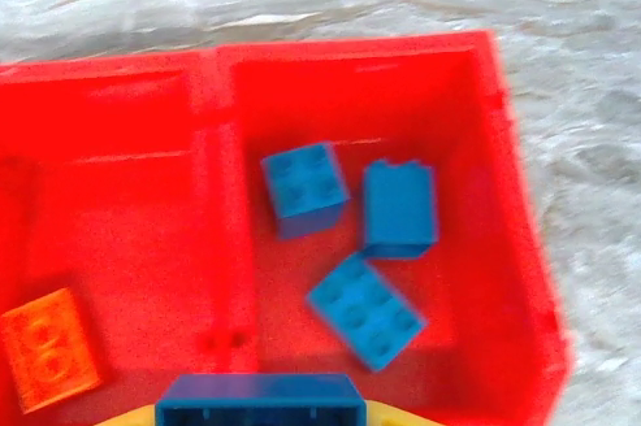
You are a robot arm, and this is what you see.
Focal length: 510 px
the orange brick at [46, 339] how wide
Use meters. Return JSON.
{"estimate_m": 0.035}
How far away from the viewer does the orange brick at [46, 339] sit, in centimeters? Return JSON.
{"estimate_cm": 23.9}
